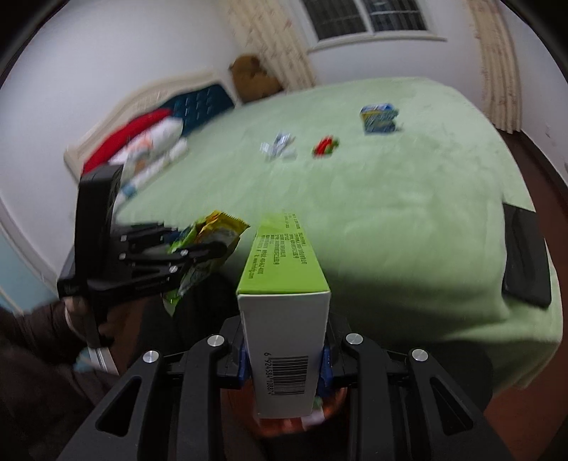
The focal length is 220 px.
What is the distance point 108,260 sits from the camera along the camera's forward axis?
13.9 centimetres

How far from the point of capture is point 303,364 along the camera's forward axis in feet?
0.256

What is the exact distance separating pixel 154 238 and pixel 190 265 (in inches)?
2.64

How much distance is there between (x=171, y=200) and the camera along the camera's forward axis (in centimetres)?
56.3

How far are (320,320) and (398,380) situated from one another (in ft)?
0.128

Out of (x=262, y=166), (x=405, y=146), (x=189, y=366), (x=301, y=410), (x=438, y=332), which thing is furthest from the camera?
(x=262, y=166)

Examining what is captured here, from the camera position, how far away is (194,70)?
1519 mm

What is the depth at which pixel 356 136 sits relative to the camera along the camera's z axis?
0.418 m

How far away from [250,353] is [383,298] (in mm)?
172

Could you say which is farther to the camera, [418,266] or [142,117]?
[142,117]

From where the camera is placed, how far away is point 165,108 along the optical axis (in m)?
1.402

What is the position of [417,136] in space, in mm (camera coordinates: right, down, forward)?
(267, -221, 337)

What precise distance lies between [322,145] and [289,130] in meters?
0.265

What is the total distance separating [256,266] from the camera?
0.085 metres

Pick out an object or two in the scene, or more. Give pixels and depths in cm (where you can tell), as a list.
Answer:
- yellow wrapper [222, 226]: 21.9 cm
- teddy bear [253, 76]: 186.6 cm
- snack bag [174, 298]

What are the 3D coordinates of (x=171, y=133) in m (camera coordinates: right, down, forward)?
(-0.661, -0.668, 1.039)

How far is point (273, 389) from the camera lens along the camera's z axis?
8.3 cm

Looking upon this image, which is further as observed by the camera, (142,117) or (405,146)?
(142,117)
